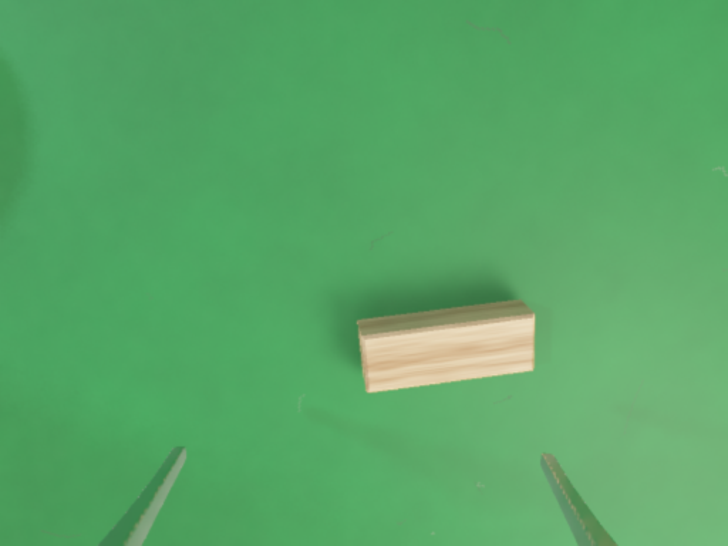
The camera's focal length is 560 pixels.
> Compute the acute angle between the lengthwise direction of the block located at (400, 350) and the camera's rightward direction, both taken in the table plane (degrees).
5
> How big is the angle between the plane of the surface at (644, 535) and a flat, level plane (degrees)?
0
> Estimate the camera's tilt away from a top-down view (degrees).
21
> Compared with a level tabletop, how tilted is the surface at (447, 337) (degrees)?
0
